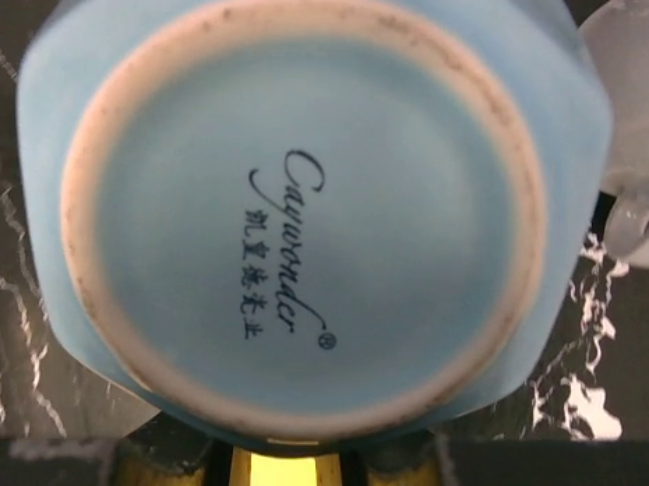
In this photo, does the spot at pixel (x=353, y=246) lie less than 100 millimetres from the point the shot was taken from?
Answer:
Yes.
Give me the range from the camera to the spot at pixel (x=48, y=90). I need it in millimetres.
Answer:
71 millimetres.
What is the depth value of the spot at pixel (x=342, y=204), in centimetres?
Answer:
7.6 centimetres.
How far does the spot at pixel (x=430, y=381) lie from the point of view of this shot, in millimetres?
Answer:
79 millimetres.
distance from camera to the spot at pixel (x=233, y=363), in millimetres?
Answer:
79 millimetres.
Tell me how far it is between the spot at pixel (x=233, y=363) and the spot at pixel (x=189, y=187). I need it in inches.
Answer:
1.0 inches.
